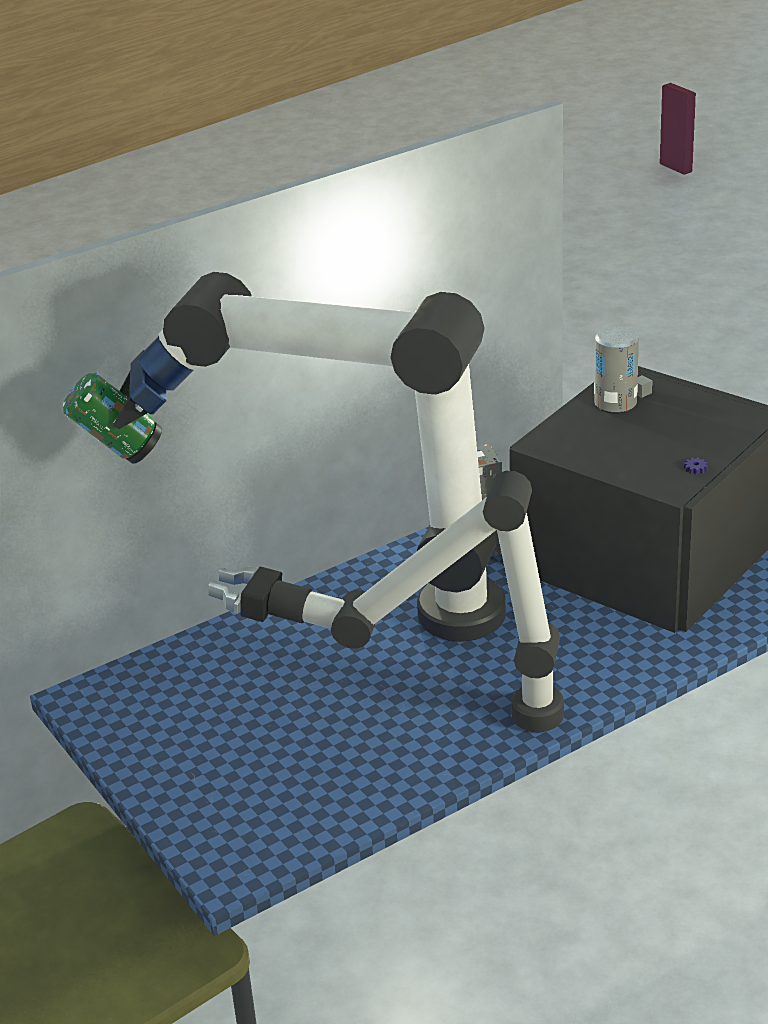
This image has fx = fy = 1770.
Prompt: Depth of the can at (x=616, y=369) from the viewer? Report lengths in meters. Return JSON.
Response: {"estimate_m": 2.70}

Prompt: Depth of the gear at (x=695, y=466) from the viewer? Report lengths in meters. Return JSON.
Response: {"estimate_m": 2.60}

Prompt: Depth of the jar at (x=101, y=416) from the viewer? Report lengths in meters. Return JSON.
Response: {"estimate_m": 2.66}

